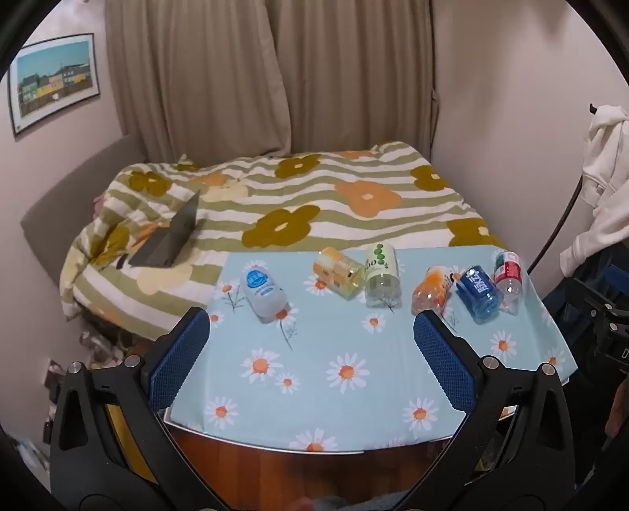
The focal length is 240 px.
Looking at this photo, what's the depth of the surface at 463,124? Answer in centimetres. 102 cm.
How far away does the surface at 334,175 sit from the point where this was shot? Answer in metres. 1.13 m.
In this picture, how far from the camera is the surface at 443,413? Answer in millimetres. 244 mm.
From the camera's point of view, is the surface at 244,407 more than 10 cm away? Yep.
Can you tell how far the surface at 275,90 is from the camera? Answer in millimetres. 1197 mm.
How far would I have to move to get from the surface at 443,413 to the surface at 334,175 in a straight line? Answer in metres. 1.06 m.
